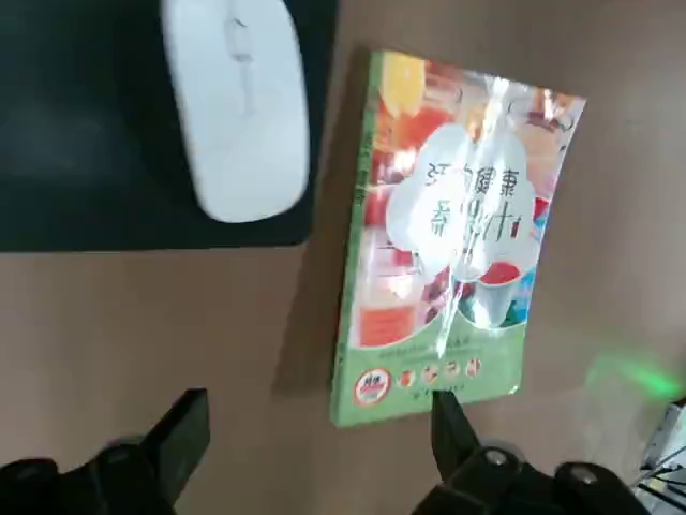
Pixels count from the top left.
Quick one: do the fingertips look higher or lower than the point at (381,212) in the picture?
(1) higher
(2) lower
2
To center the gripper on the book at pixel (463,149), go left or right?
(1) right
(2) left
1
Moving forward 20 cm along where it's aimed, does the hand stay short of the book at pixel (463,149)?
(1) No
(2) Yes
1
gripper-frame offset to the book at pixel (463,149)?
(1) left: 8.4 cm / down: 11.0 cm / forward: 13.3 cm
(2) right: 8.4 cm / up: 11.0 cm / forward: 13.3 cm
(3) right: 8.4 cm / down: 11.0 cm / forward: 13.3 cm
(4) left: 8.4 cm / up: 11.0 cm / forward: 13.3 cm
2
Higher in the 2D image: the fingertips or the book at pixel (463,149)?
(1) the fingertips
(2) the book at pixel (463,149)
2
